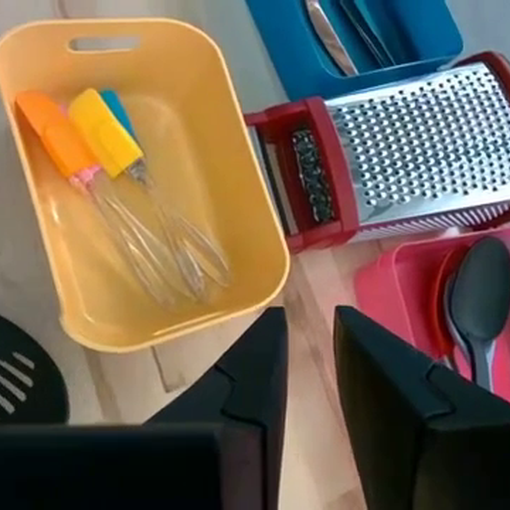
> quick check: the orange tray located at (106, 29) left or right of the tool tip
Left, that's it.
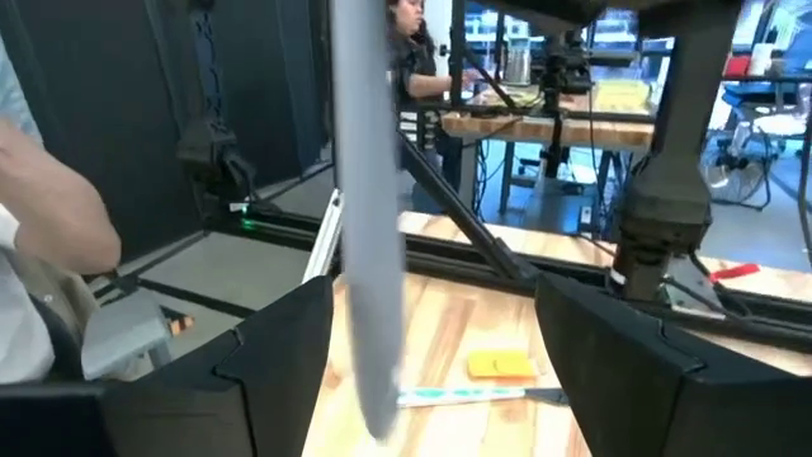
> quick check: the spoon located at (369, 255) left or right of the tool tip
Left, that's it.
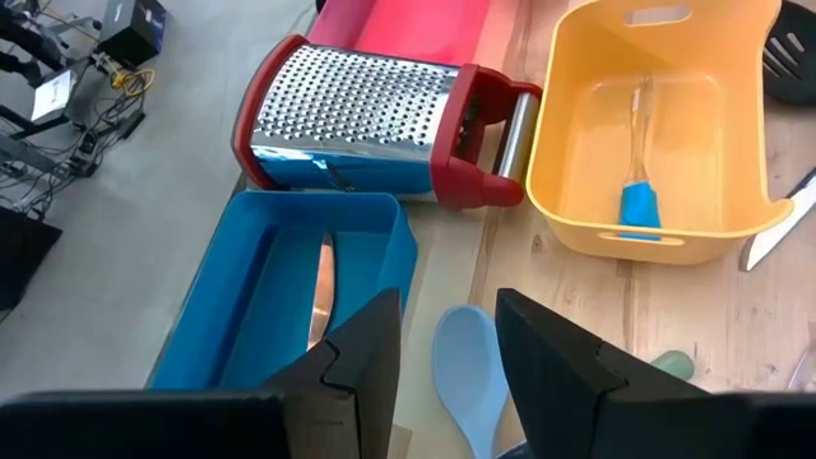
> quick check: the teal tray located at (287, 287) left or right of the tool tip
Left, that's it.
